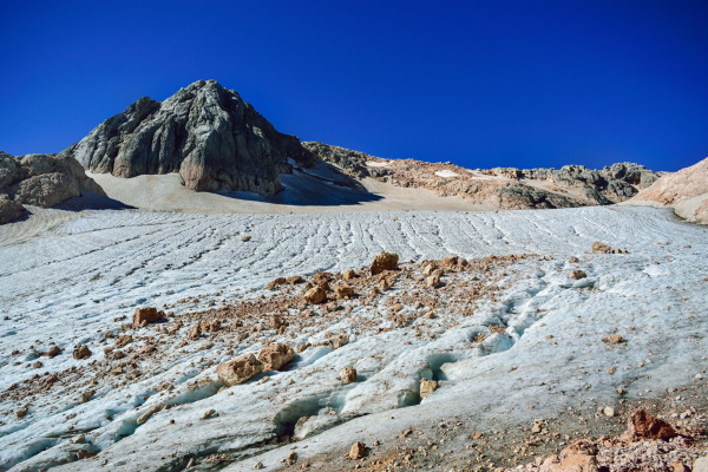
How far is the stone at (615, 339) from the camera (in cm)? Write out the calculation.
Opposite edges: (602, 341), (624, 338)
Physical span ≈ 29.5 cm
Apparent span = sqrt((624 - 602)^2 + (341 - 338)^2) = 22 px
Focal length ≈ 420 px
Distance = focal length * physical span / apparent span = 420 * 29.5 / 22 = 563.2 cm
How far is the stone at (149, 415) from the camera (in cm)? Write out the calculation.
Opposite edges: (136, 423), (159, 405)
Physical span ≈ 38.0 cm
Apparent span = sqrt((159 - 136)^2 + (423 - 405)^2) = 29 px
Distance = focal length * physical span / apparent span = 420 * 38.0 / 29 = 550.3 cm
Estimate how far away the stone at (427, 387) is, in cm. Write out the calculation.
Opposite edges: (424, 378), (424, 399)
Physical span ≈ 25.0 cm
Apparent span = 399 - 378 = 21 px
Distance = focal length * physical span / apparent span = 420 * 25.0 / 21 = 500.0 cm
